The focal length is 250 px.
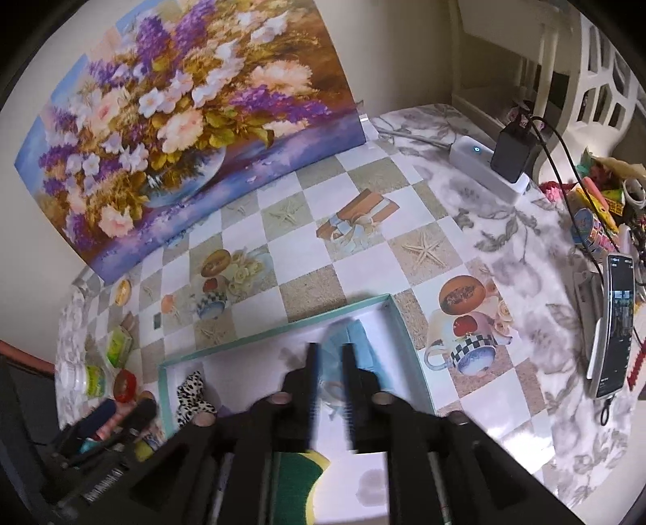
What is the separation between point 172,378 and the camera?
0.259m

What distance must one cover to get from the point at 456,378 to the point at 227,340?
0.249m

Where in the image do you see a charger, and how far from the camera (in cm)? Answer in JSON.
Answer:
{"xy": [513, 150], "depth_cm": 19.1}

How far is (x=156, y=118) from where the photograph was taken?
0.224 metres

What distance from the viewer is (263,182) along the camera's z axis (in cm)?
34.7

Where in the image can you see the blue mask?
[355, 339]

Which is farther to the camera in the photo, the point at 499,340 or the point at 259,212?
the point at 259,212

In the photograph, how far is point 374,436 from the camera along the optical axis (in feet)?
0.215

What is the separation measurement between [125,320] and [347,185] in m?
0.437

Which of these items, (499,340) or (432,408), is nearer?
(432,408)

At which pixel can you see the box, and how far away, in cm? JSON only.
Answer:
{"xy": [284, 330], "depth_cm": 23.6}

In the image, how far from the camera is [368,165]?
12.33 inches

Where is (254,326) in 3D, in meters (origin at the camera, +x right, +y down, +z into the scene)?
(-0.082, 0.047, 0.268)

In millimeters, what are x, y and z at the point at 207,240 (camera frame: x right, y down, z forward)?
(-181, -66, 339)

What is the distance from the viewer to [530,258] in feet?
0.708

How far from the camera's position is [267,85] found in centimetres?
24.3

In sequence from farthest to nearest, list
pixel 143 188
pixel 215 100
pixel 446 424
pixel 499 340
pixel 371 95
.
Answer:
1. pixel 371 95
2. pixel 143 188
3. pixel 215 100
4. pixel 499 340
5. pixel 446 424

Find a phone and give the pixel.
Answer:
(614,323)

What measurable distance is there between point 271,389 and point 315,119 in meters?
0.348

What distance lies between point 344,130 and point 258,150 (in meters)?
0.129

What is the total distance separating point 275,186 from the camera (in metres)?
0.343
